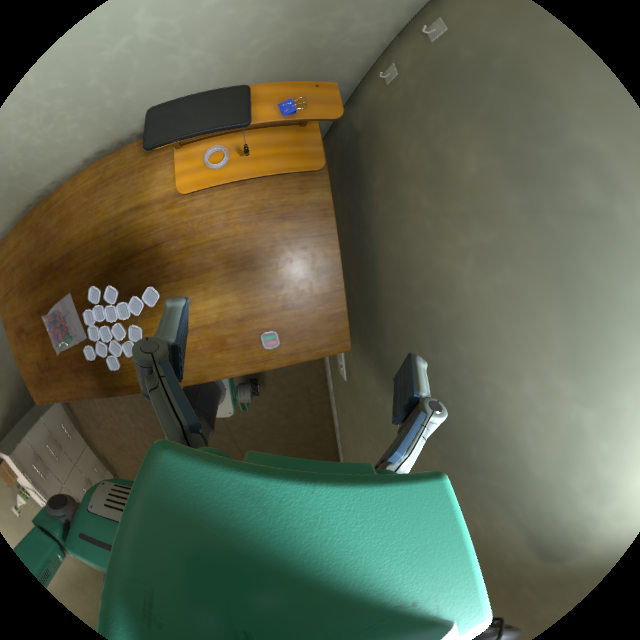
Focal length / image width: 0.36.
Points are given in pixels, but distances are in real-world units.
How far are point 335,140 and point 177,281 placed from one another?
1.773 ft

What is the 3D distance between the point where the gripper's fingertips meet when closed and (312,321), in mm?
375

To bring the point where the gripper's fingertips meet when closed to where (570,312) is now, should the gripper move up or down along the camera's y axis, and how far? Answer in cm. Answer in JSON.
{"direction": "up", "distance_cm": 2.0}

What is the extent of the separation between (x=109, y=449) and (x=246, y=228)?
7.588 ft

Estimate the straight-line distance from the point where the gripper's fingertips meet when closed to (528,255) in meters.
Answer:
0.225

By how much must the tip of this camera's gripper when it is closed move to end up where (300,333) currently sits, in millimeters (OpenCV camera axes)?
(-31, 16, 377)

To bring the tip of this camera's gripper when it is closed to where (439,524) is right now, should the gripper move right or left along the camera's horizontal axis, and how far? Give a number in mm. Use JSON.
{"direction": "right", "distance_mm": 37}

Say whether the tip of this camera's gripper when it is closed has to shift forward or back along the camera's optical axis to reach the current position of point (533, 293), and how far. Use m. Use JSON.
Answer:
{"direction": "forward", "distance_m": 0.029}

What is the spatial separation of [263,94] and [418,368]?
40.0 centimetres

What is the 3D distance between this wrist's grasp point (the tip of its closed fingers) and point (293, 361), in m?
0.404

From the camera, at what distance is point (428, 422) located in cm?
8.2

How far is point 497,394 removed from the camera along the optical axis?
0.218m

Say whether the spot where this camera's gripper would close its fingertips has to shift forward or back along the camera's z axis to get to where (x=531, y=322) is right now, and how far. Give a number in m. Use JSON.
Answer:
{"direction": "forward", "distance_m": 0.037}

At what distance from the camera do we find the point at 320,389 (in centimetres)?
145.2

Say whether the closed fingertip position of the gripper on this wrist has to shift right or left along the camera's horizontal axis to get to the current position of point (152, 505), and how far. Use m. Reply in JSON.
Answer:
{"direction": "left", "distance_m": 0.016}

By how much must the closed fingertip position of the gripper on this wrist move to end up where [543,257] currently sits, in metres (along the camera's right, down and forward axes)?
(0.214, -0.070, 0.009)

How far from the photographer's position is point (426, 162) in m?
0.246

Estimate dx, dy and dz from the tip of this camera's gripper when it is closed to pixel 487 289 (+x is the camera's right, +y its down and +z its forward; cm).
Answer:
(20.4, -4.8, 9.1)

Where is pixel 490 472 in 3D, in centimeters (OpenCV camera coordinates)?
(24.8, 22.2, 21.9)

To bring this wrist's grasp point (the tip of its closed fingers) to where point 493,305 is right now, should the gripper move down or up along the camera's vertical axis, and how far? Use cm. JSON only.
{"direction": "up", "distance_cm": 3.0}
